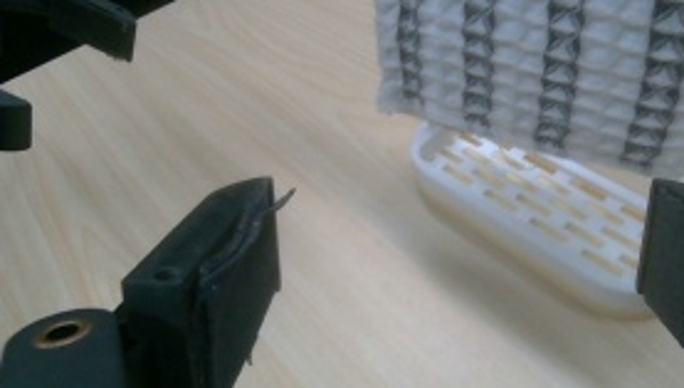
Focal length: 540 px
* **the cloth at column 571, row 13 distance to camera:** 0.172 m
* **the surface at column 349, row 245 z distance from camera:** 0.305 m
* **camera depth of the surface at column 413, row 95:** 0.245 m
